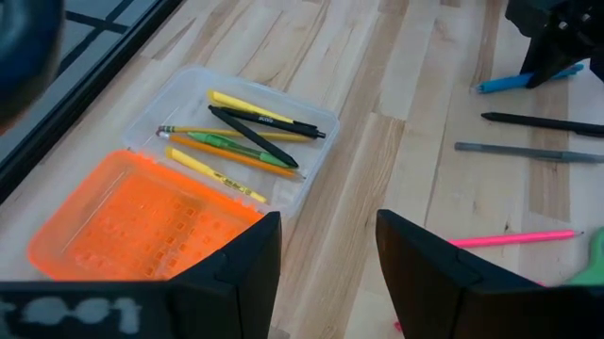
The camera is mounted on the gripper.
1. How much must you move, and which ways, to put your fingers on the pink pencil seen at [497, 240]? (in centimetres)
17.5 cm to the right, 10.5 cm down and 15.6 cm forward in the gripper frame.
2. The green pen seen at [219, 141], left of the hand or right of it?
Left, that's it.
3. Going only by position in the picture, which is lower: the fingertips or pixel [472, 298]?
In the picture, pixel [472, 298] appears lower than the fingertips.
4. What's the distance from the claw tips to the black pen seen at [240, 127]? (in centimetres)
I'd put it at 27.2 cm.
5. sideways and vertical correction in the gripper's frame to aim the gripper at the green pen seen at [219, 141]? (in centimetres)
The alignment correction needed for the green pen seen at [219, 141] in the end effector's frame is 10.9 cm to the left and 3.1 cm down.
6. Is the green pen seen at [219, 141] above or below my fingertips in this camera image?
The green pen seen at [219, 141] appears above the fingertips in the camera image.
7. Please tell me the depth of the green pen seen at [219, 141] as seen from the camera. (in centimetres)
Maybe 35.2 cm.
